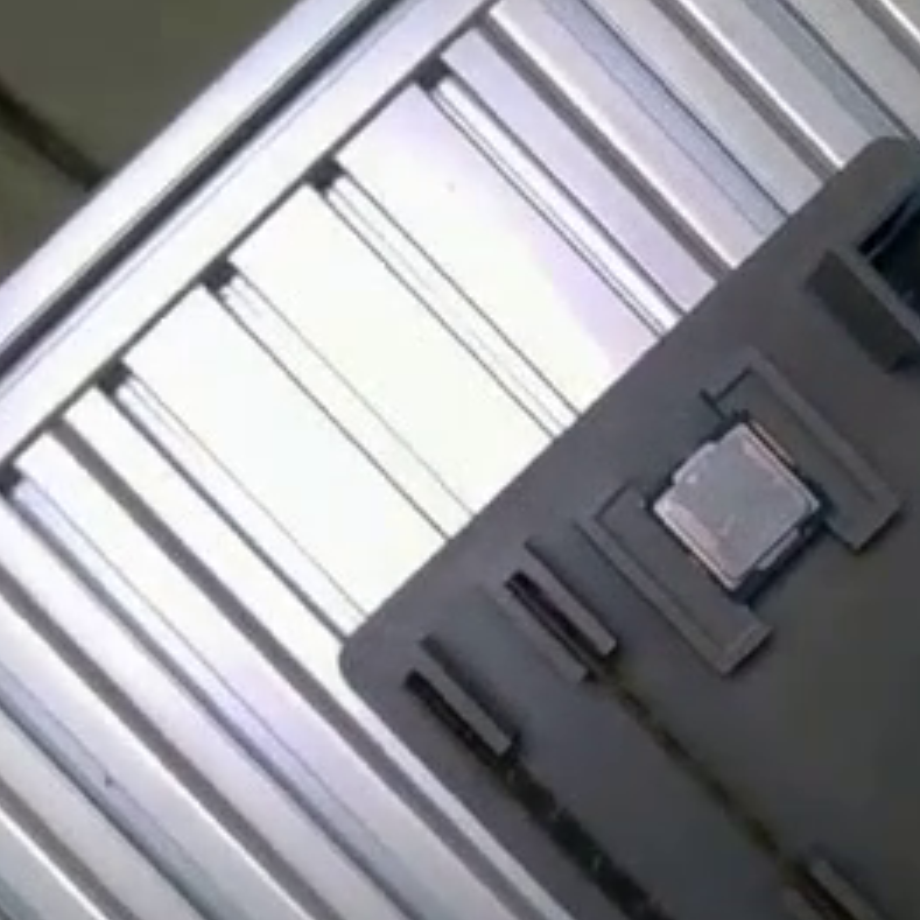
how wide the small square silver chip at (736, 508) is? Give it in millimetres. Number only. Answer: 33
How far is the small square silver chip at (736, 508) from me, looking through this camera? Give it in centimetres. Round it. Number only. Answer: 35
